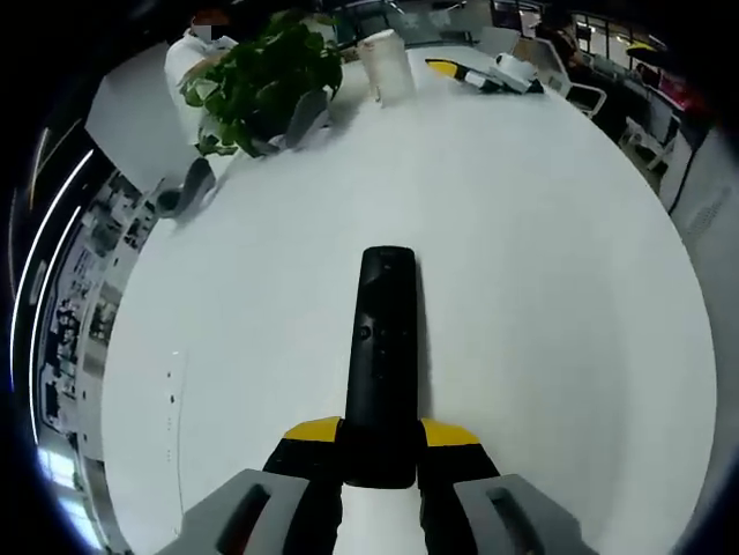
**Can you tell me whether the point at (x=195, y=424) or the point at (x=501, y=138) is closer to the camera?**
The point at (x=195, y=424)

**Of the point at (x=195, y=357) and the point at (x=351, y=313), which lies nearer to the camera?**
The point at (x=351, y=313)

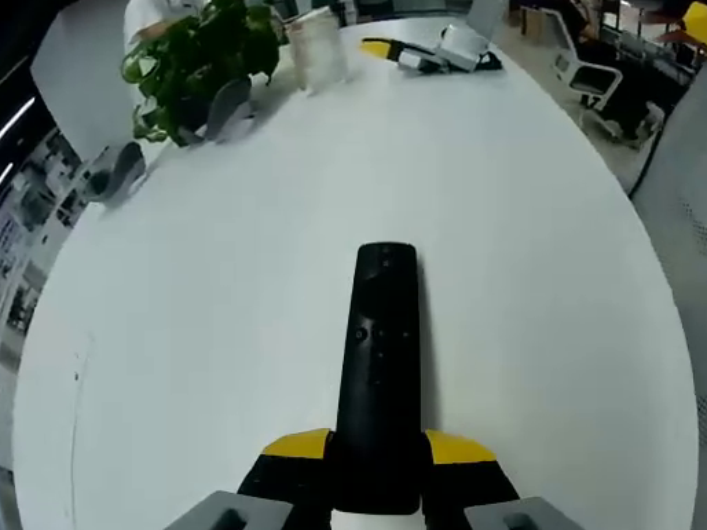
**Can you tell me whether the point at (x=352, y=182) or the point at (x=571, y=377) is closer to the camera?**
The point at (x=571, y=377)

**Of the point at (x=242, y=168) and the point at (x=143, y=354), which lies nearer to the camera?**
The point at (x=143, y=354)

